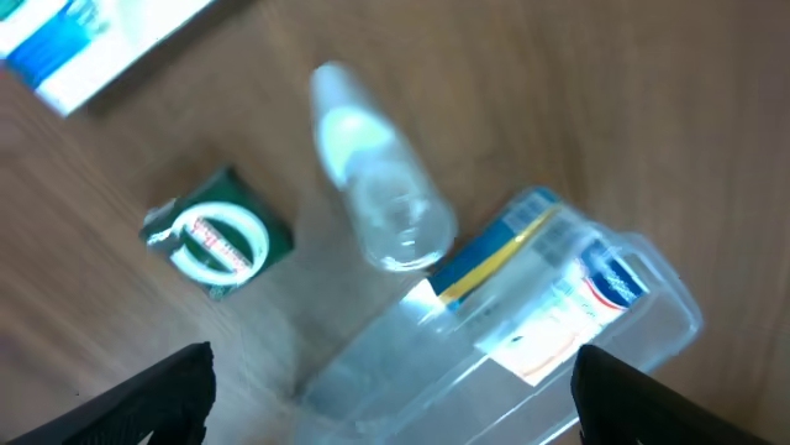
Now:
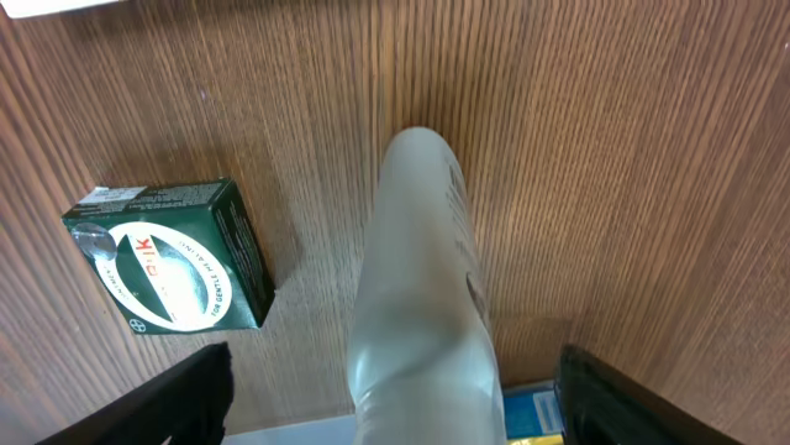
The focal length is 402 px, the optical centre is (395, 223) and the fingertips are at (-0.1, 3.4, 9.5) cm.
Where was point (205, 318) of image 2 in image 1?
[255, 261]
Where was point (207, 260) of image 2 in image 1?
[239, 215]
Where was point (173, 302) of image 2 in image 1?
[232, 257]
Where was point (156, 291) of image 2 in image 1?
[218, 253]
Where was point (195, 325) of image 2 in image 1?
[251, 270]
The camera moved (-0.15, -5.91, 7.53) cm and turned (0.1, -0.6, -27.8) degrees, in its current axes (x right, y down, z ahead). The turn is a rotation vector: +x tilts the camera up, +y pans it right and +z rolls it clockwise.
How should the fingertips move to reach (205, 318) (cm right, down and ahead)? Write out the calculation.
In image 1: (255, 261)
Lens distortion: small
Without the rotation = (255, 261) rotated by (-0.1, 0.6, 27.8) degrees = (258, 193)
Parallax in y = 193 - 318 = -125 px
Pixels from centre = 193 - 223 = -30 px
Depth = (focal length * move down - pixels from centre * move ahead) / parallax = (402 * (-5.91) - (-30) * 7.53) / (-125) = (-2375.82 - (-225.9)) / (-125) = -2149.92 / (-125) = 17.2 cm
Right of the camera = (x - centre x) * depth / focal length = (205 - 395) * 17.2 / 402 = -8.1 cm
Down from the camera = (y - centre y) * depth / focal length = (318 - 223) * 17.2 / 402 = 4.1 cm
From the fingertips = (right, down, depth) - fingertips = (-8.1, 4.1, 17.2) - (-0.1, 3.4, 9.5) = (-8.0, 0.7, 7.7) cm
Between the fingers? no
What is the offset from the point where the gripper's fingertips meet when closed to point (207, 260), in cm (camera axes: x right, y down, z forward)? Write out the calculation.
In image 1: (239, 215)
Lens distortion: small
Without the rotation = (239, 215) rotated by (-0.1, 0.6, 27.8) degrees = (265, 145)
Parallax in y = 145 - 260 = -115 px
Pixels from centre = 145 - 223 = -78 px
Depth = (focal length * move down - pixels from centre * move ahead) / parallax = (402 * (-5.91) - (-78) * 7.53) / (-115) = (-2375.82 - (-587.34)) / (-115) = -1788.48 / (-115) = 15.6 cm
Right of the camera = (x - centre x) * depth / focal length = (207 - 395) * 15.6 / 402 = -7.3 cm
Down from the camera = (y - centre y) * depth / focal length = (260 - 223) * 15.6 / 402 = 1.4 cm
From the fingertips = (right, down, depth) - fingertips = (-7.3, 1.4, 15.6) - (-0.1, 3.4, 9.5) = (-7.2, -2.0, 6.1) cm
Between the fingers? no
